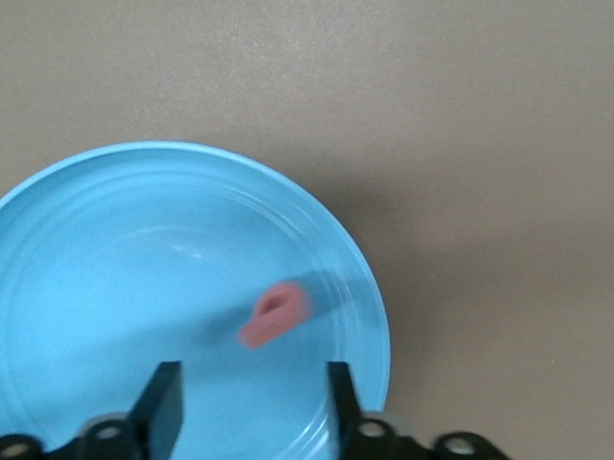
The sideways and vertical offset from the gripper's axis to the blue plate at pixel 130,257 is 6.0cm left and 3.2cm up.
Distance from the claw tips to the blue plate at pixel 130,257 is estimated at 9.2cm.
